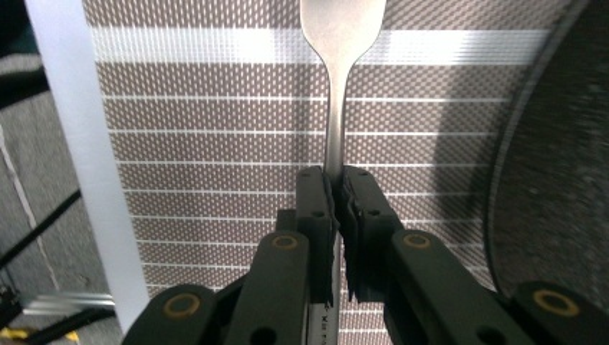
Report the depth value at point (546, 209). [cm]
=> 11.6
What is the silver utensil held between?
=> the black gripper jaws
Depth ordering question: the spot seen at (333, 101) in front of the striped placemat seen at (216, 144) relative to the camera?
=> yep
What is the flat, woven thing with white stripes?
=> It is a placemat.
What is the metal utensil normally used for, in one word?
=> Eating
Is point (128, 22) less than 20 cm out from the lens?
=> yep
